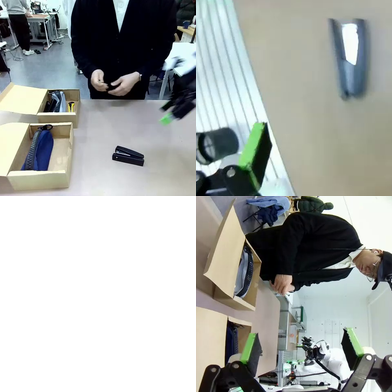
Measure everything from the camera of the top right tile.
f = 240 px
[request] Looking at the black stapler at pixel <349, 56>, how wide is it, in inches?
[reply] about 1.8 in
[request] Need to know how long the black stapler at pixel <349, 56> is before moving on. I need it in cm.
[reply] about 11.1 cm
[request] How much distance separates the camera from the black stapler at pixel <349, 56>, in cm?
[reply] about 34.1 cm
